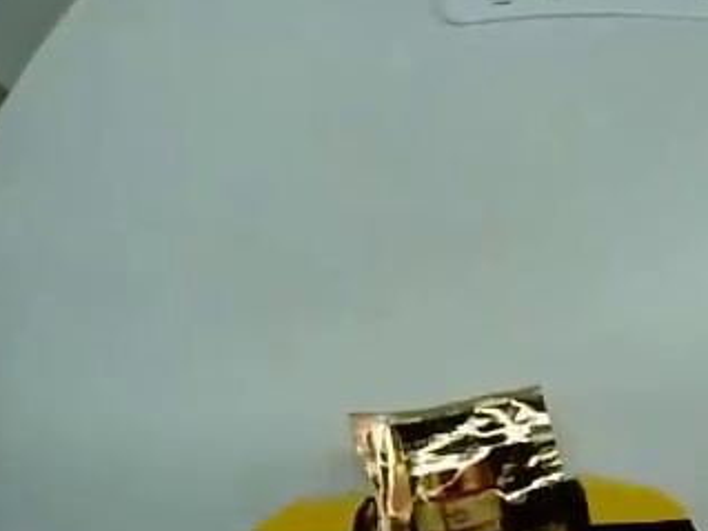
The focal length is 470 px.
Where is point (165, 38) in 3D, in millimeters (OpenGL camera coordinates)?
(-169, 186, -344)

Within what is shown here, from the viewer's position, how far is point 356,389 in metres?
0.166

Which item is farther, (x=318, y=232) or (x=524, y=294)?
(x=318, y=232)

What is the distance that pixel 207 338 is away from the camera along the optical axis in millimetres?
189

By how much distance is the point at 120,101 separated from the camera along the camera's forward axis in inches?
12.03

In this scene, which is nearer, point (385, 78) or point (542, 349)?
point (542, 349)

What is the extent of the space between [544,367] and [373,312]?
67 mm

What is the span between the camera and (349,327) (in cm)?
17.9

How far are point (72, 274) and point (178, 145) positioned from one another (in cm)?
9.5

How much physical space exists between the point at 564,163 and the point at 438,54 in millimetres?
110

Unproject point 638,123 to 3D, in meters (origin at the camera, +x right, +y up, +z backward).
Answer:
(0.145, 0.077, -0.206)

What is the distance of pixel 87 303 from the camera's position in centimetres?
21.4

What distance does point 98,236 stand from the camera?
0.235m

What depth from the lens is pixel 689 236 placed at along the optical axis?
16.7 cm

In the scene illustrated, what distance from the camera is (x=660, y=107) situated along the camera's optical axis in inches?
8.24

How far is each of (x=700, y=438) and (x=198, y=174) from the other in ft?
0.853

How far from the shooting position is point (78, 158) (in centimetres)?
28.0

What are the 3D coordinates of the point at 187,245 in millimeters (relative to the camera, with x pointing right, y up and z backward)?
(-81, 10, -217)

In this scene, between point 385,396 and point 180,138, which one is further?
point 180,138

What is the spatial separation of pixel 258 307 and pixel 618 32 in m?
0.280

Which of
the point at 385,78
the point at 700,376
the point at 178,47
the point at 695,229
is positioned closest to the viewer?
the point at 700,376

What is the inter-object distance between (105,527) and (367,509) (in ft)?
0.455

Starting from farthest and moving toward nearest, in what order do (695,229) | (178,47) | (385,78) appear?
(178,47)
(385,78)
(695,229)
